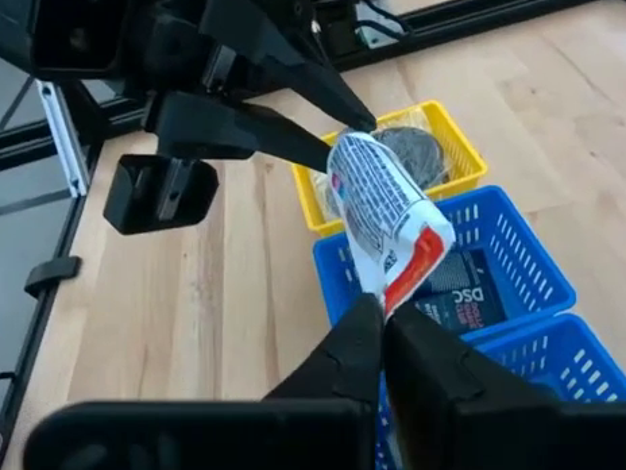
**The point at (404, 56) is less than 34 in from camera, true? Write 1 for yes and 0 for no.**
1

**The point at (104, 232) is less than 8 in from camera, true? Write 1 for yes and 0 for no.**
0

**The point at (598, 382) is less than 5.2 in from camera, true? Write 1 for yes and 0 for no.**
0

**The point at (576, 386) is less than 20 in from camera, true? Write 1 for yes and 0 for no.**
1

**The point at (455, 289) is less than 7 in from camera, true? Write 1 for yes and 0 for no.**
0

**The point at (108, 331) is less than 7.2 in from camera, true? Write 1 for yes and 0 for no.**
0

